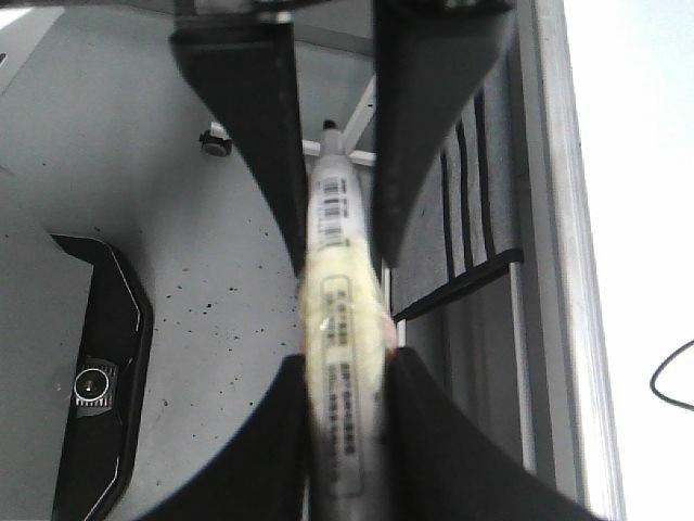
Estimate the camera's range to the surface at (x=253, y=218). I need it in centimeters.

113.9 cm or so.

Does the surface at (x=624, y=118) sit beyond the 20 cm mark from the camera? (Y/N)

Y.

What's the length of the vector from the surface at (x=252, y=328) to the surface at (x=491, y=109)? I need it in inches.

Around 28.0 in, point to point.

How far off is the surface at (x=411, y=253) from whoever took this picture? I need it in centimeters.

About 65.7 cm.

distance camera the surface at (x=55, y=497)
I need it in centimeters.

Looks like 76.4 cm.

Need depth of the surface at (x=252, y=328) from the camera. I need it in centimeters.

Around 106.4 cm.

